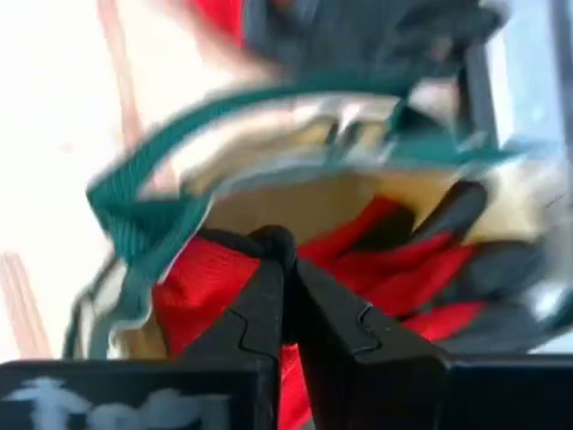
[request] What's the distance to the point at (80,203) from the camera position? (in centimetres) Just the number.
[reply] 23.4
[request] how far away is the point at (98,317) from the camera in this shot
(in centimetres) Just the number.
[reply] 24.0
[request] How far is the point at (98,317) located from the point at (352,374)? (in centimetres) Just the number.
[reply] 22.4
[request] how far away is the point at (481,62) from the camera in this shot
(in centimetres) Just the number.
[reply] 29.0
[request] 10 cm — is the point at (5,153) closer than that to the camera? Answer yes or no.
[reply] No
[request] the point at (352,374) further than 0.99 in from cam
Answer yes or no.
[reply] Yes
